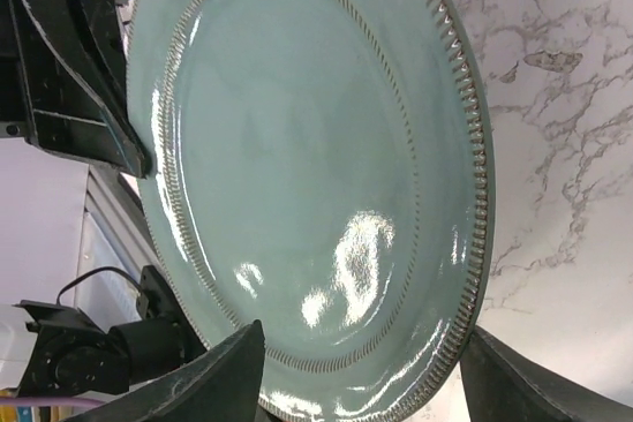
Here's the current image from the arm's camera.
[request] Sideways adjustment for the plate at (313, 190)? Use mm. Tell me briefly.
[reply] Approximately 19 mm left.
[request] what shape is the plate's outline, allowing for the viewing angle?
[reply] Round, looks oval from this angle
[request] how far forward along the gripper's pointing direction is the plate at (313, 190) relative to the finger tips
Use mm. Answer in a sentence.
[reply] I'd say 60 mm.
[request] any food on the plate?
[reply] No, none on it.
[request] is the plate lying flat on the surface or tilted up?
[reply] The plate is tilted up on its edge.
